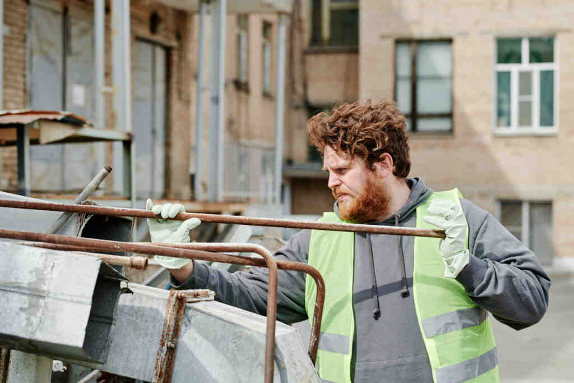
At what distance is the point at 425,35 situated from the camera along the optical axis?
17.4 metres

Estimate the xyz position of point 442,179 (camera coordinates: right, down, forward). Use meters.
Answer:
(3.54, -0.27, 17.39)

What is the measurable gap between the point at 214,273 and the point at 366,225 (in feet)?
2.43

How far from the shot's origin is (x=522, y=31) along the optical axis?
1689cm

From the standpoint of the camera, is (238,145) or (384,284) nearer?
(384,284)

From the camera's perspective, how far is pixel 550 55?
16.9 meters

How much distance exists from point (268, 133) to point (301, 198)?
218 centimetres

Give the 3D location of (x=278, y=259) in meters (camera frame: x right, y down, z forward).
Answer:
(-0.03, 0.27, 3.02)

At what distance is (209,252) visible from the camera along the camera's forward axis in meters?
2.38

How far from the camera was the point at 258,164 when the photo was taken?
16859mm

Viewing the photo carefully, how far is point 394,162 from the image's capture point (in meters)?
2.97

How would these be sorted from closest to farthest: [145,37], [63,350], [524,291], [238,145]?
[63,350] < [524,291] < [145,37] < [238,145]

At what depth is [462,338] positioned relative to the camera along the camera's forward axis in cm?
261

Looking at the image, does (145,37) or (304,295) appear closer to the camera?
(304,295)

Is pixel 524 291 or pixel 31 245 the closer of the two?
pixel 31 245

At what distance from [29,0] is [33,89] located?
108 cm

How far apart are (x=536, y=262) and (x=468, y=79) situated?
15015 millimetres

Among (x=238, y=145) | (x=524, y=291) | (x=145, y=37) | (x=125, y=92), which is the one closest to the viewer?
(x=524, y=291)

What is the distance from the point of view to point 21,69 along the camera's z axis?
9.22 m

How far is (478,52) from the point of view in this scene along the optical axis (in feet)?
55.9

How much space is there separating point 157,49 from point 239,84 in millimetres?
3559

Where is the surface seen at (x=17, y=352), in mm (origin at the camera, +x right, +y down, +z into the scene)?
(-757, 452, 2148)

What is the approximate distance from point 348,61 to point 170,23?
7.04m
